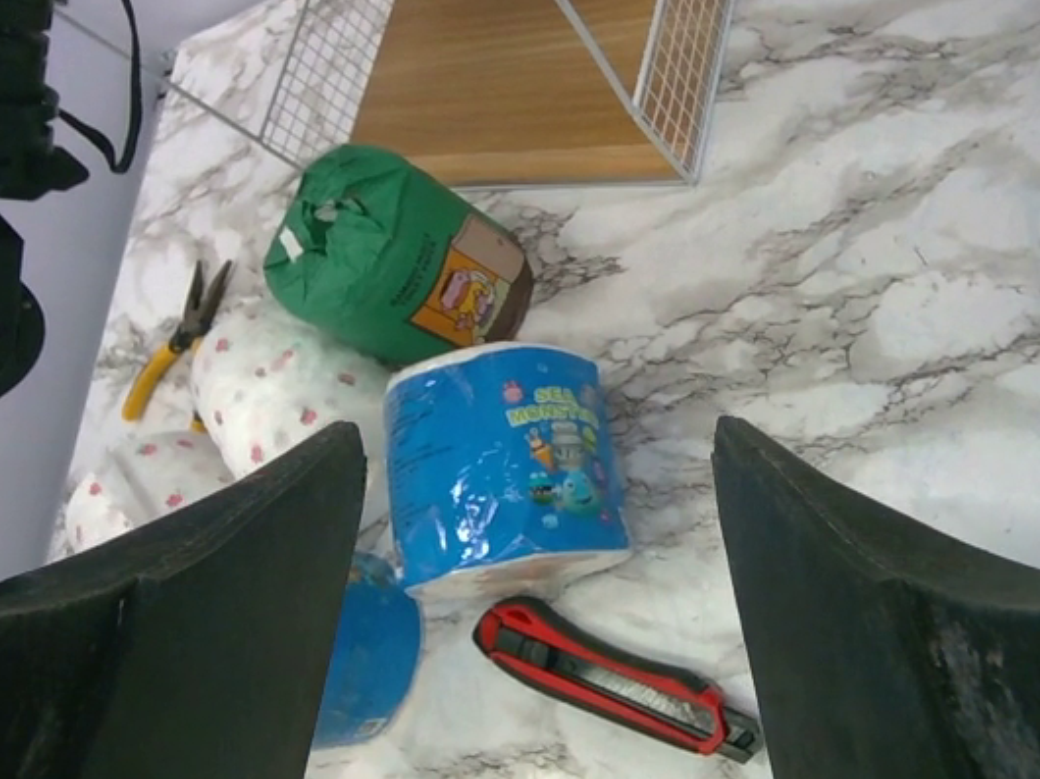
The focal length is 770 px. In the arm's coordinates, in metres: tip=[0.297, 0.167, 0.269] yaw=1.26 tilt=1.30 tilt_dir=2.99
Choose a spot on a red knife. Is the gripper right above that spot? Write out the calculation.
Red knife: pixel (642, 695)
Going straight down, the gripper lands at: (833, 556)
Offset right in the picture: about -0.094 m
Offset up in the picture: about -0.060 m
Picture right, in the arm's axes = (cos(yaw), sin(yaw)) = (cos(1.26), sin(1.26)) = (0.306, 0.952)
Picture up, in the arm's axes = (-sin(yaw), cos(yaw)) = (-0.952, 0.306)
Move = offset right * picture right + offset up * picture up = -0.094 * (0.306, 0.952) + (-0.060) * (-0.952, 0.306) = (0.028, -0.108) m
Target = tip + move = (0.297, 0.167) + (0.028, -0.108) = (0.325, 0.059) m
Distance to move = sqrt(0.028^2 + (-0.108)^2) = 0.112 m
Lined up (within 0.02 m)? 0.112 >= 0.02, so no
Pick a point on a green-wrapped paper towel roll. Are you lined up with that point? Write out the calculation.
Green-wrapped paper towel roll: pixel (385, 259)
Going straight down, the gripper lands at: (833, 556)
Offset right in the picture: about -0.171 m
Offset up in the picture: about 0.145 m
Picture right, in the arm's axes = (cos(yaw), sin(yaw)) = (cos(1.26), sin(1.26)) = (0.306, 0.952)
Picture up, in the arm's axes = (-sin(yaw), cos(yaw)) = (-0.952, 0.306)
Move = offset right * picture right + offset up * picture up = -0.171 * (0.306, 0.952) + 0.145 * (-0.952, 0.306) = (-0.190, -0.118) m
Target = tip + move = (0.297, 0.167) + (-0.190, -0.118) = (0.107, 0.049) m
Distance to move = sqrt((-0.190)^2 + (-0.118)^2) = 0.224 m
Lined up (within 0.02 m)? 0.224 >= 0.02, so no
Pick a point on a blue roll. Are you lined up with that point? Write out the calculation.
Blue roll: pixel (503, 475)
Going straight down, the gripper lands at: (833, 556)
Offset right in the picture: about -0.113 m
Offset up in the picture: about 0.033 m
Picture right, in the arm's axes = (cos(yaw), sin(yaw)) = (cos(1.26), sin(1.26)) = (0.306, 0.952)
Picture up, in the arm's axes = (-sin(yaw), cos(yaw)) = (-0.952, 0.306)
Move = offset right * picture right + offset up * picture up = -0.113 * (0.306, 0.952) + 0.033 * (-0.952, 0.306) = (-0.066, -0.097) m
Target = tip + move = (0.297, 0.167) + (-0.066, -0.097) = (0.231, 0.070) m
Distance to move = sqrt((-0.066)^2 + (-0.097)^2) = 0.117 m
Lined up (within 0.02 m)? 0.117 >= 0.02, so no
